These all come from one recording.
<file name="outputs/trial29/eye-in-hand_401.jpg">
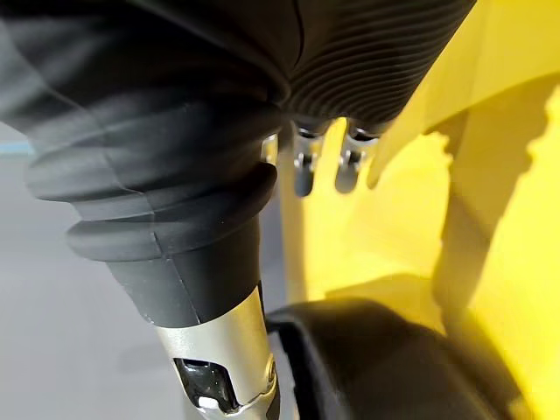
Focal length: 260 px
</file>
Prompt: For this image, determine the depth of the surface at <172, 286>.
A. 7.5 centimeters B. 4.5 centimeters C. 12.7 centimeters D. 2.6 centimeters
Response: A

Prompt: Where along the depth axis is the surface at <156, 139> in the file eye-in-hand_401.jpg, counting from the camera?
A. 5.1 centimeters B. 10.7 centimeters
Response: A

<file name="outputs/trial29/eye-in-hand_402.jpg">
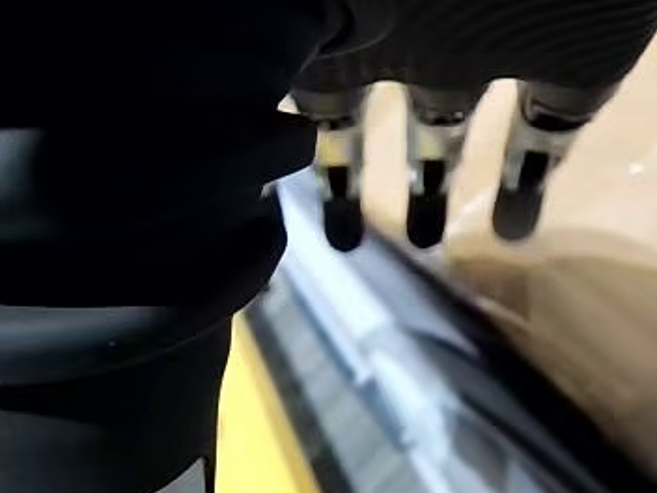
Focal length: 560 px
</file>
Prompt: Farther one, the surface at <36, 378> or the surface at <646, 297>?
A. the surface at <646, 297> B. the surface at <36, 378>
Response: A

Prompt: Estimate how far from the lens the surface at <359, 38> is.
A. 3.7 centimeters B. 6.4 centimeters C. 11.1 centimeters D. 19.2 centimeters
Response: B

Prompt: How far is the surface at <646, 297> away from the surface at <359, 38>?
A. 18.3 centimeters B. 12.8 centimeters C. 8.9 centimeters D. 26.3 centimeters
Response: C

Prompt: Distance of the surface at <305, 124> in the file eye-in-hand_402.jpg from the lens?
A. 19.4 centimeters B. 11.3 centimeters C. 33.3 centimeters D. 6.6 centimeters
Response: D

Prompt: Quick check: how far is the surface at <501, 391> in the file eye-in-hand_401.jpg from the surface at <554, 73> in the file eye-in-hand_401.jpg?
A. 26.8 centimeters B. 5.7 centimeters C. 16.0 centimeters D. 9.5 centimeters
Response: C

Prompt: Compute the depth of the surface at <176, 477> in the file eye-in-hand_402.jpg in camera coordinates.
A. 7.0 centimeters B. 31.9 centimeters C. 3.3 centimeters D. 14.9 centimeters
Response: A

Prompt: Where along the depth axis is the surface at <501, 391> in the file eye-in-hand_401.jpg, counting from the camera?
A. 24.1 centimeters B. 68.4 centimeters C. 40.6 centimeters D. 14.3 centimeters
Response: D

